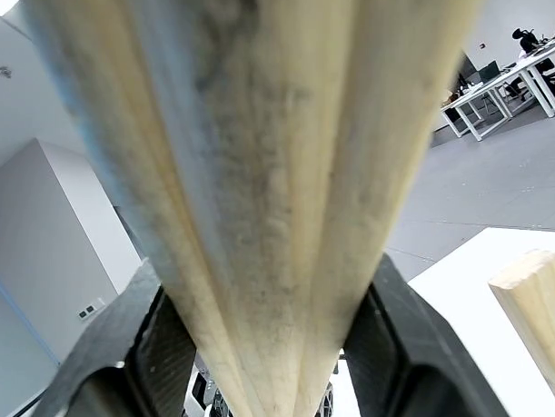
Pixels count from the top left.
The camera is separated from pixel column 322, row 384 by 87 millimeters.
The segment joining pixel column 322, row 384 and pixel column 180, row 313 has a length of 55 millimeters.
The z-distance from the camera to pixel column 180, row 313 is 63 millimeters.
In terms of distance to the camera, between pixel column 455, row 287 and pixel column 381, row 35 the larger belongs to pixel column 455, row 287.
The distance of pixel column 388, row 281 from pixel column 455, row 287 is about 623 millimeters.
